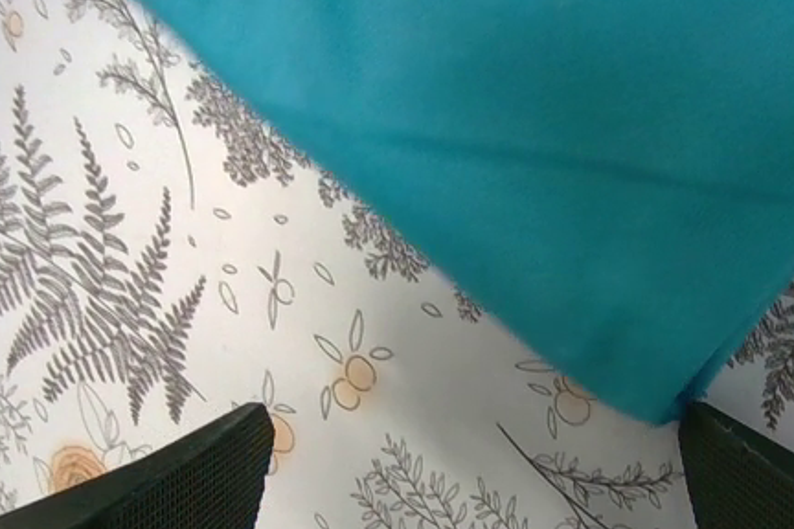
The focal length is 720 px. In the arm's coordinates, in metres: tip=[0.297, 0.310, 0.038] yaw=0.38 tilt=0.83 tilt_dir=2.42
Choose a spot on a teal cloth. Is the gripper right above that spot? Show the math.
Teal cloth: at (616, 96)
Where the gripper would land: (518, 394)
Error right in the picture ≈ 0.025 m
Error up in the picture ≈ 0.064 m
Picture right, in the arm's axes = (cos(yaw), sin(yaw)) = (cos(0.38), sin(0.38)) = (0.929, 0.371)
Picture up, in the arm's axes = (-sin(yaw), cos(yaw)) = (-0.371, 0.929)
Move = error right × picture right + error up × picture up = 0.025 × (0.929, 0.371) + 0.064 × (-0.371, 0.929) = (-0.001, 0.069) m
Goal = tip + move = (0.297, 0.310) + (-0.001, 0.069) = (0.296, 0.379) m
Distance to move = √((-0.001)² + 0.069²) = 0.069 m
Lined up (within 0.02 m)? 0.069 ≥ 0.02, so no
